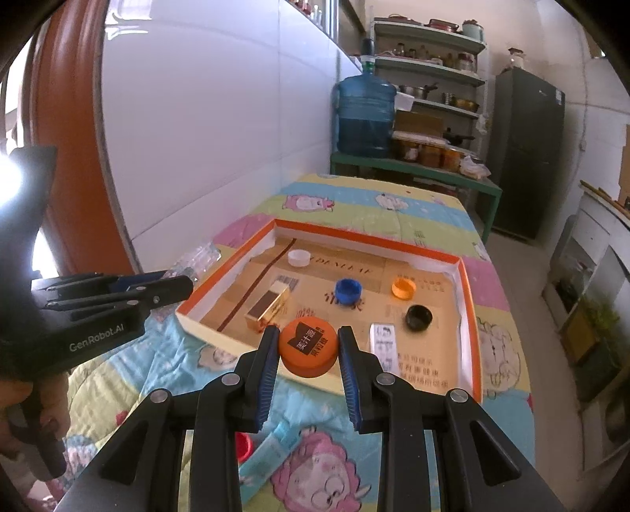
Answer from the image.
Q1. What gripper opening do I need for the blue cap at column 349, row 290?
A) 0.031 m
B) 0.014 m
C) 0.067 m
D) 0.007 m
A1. A) 0.031 m

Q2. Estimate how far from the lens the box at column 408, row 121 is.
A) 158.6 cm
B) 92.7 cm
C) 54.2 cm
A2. B) 92.7 cm

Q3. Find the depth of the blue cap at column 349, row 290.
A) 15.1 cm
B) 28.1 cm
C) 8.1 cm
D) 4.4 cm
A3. B) 28.1 cm

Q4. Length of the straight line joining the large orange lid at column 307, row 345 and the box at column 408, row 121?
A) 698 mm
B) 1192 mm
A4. B) 1192 mm

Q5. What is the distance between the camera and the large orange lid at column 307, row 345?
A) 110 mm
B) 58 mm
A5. A) 110 mm

